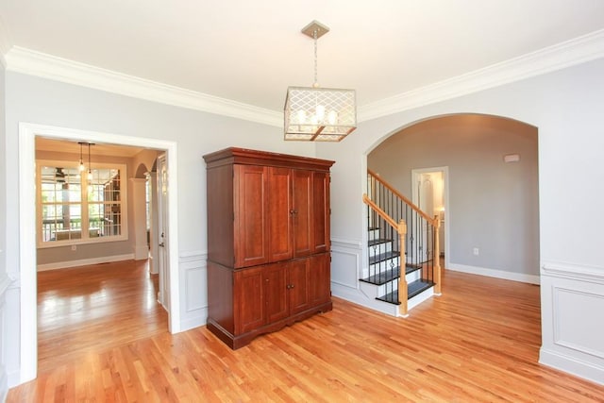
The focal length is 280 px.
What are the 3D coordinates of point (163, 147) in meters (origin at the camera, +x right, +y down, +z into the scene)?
(-1.57, -0.61, 3.22)

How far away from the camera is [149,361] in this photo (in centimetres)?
270

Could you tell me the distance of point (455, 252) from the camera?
575cm

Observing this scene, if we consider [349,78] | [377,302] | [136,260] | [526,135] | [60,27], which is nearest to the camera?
[60,27]

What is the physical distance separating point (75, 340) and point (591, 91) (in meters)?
5.53

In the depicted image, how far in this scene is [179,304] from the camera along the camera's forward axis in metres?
3.31

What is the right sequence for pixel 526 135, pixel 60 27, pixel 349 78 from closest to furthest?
pixel 60 27 < pixel 349 78 < pixel 526 135

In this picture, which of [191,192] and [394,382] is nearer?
[394,382]

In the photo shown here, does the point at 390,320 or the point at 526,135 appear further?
the point at 526,135

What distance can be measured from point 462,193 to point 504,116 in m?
3.12

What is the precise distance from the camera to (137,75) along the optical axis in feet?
9.50

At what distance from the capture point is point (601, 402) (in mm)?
2084

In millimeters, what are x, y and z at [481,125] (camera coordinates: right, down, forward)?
(3372, -1416, 5328)

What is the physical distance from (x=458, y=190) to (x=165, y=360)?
562cm

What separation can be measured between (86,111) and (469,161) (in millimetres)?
6033

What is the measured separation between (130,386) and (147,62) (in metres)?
2.84

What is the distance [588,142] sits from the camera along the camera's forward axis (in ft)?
7.77

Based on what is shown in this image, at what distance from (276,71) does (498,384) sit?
11.1 ft

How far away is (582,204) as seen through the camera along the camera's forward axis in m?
2.40

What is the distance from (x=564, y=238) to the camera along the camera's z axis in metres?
2.49

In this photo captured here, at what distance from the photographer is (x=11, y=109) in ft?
7.89

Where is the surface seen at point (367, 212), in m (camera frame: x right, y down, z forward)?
(0.96, 0.16, 4.14)

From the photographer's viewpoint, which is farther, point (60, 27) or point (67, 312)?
point (67, 312)
